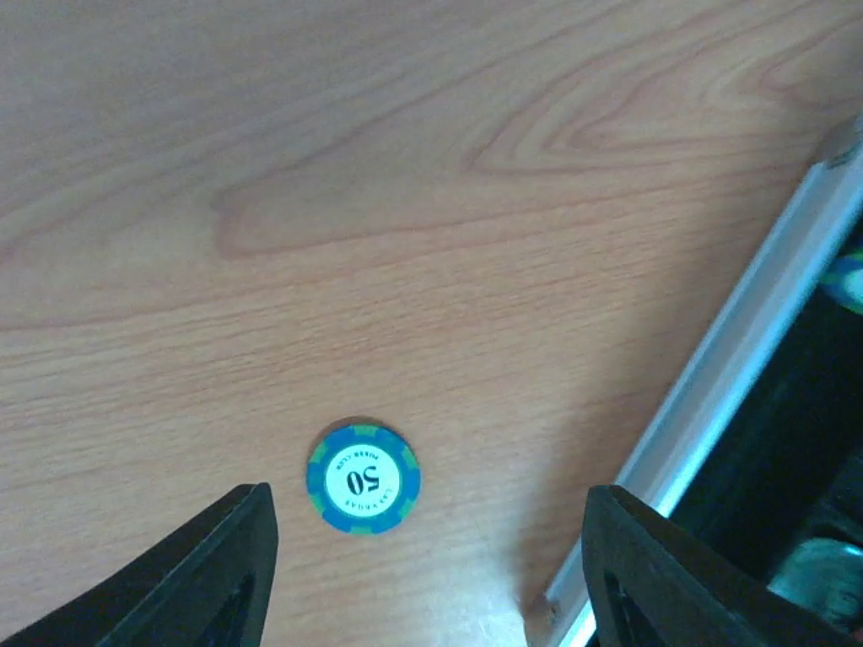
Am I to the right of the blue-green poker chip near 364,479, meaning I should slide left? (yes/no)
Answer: Yes
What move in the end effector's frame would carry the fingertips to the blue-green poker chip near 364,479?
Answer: Left by 2.3 cm, down by 5.5 cm and forward by 7.3 cm
